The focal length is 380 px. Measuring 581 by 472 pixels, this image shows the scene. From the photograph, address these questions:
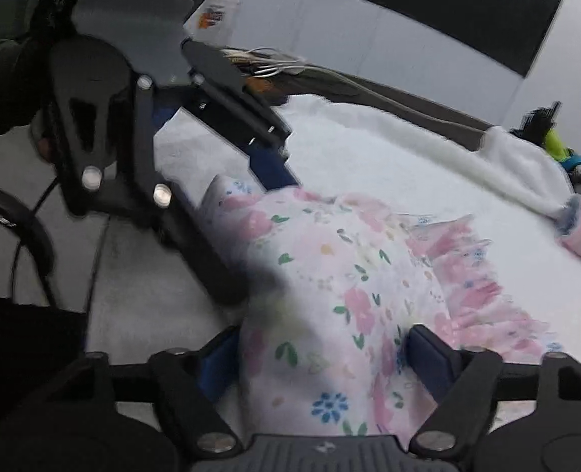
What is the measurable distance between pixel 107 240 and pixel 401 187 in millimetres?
280

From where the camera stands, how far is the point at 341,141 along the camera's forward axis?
0.397 m

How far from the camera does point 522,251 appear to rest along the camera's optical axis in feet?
1.198

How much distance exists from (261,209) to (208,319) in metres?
0.059

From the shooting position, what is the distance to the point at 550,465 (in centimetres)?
4.1

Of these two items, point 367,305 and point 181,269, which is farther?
point 181,269

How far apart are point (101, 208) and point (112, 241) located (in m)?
0.073

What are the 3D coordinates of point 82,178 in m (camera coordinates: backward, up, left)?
(-0.109, 0.019, 0.069)

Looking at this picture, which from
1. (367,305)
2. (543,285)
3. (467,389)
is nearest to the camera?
(467,389)

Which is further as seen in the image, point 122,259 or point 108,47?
point 122,259

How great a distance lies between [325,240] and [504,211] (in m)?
0.395

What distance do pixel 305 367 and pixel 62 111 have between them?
0.398 ft

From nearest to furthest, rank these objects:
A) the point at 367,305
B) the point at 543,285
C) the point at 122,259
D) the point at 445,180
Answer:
the point at 367,305 → the point at 122,259 → the point at 543,285 → the point at 445,180

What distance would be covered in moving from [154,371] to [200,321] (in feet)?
0.281

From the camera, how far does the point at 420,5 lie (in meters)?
1.718

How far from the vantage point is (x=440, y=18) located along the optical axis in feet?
5.847

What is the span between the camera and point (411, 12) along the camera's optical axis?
174.3 centimetres

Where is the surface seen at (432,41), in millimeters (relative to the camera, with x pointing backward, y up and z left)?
(-1878, 1157, -806)

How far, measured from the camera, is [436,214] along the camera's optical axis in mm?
346

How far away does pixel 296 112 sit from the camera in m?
0.411

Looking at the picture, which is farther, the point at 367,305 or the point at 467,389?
the point at 367,305

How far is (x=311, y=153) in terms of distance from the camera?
1.133 feet

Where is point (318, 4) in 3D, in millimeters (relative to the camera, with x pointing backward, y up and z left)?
(-1654, 1185, -113)
